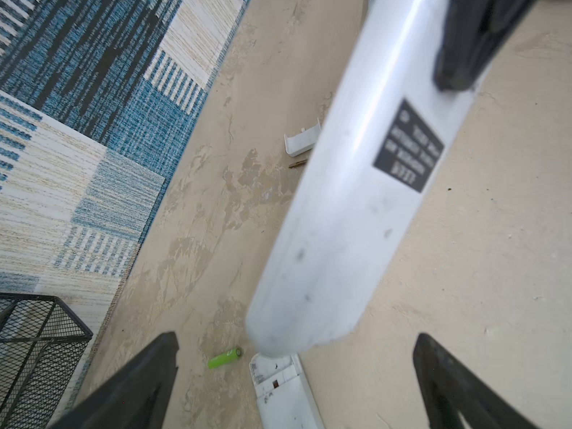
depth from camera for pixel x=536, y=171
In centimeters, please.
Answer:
I'd say 20.5 cm.
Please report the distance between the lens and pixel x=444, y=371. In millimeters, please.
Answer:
Approximately 76 mm.
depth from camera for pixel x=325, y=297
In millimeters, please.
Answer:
I'd say 78 mm.
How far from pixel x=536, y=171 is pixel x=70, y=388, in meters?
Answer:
Best guess: 0.694 m.
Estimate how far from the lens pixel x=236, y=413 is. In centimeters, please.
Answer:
About 27.0 cm from the camera.
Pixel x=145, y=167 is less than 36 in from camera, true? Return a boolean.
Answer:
True
